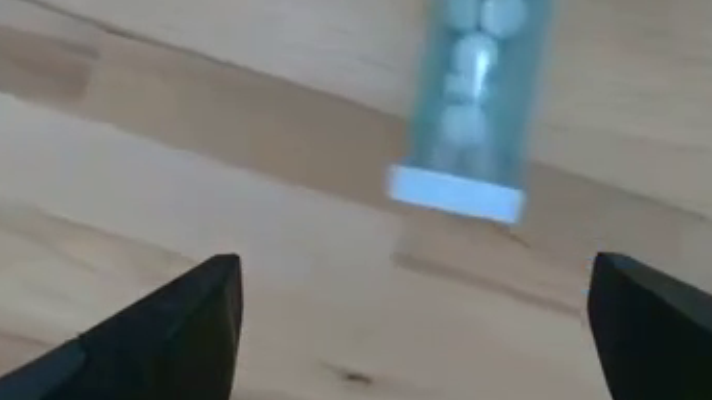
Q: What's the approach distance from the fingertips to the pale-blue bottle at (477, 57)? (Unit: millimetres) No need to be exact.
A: It's 47 mm.
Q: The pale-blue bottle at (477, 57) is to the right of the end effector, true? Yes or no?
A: yes
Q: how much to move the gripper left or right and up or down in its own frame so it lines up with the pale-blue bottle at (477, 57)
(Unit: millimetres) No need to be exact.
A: Move 15 mm to the right and 29 mm up.
